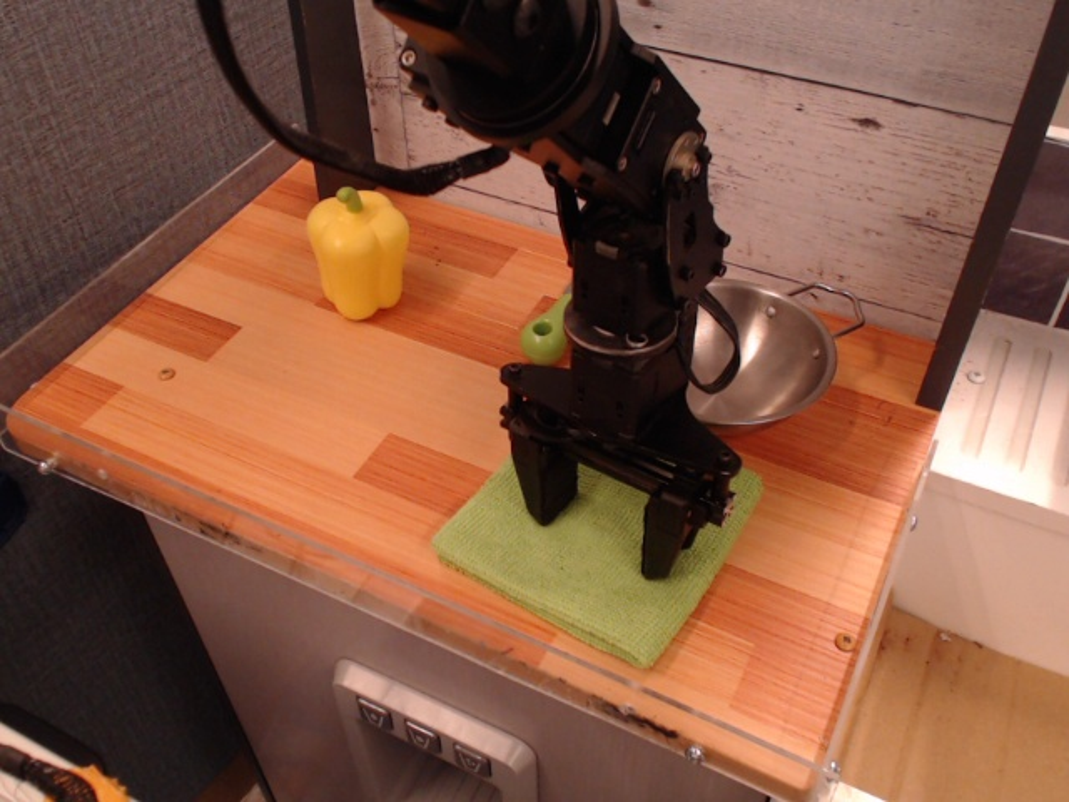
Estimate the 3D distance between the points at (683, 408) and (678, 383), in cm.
1.0
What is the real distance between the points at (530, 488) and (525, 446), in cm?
2.3
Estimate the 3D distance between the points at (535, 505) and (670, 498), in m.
0.073
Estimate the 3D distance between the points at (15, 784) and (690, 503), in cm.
23.2
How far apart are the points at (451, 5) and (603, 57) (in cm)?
4.5
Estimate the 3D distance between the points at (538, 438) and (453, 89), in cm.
17.8
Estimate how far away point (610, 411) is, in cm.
37.1
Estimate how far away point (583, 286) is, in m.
0.347
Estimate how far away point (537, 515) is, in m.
0.430
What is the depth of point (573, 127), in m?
0.267
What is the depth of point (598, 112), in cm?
27.4
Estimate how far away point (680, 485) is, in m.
0.377
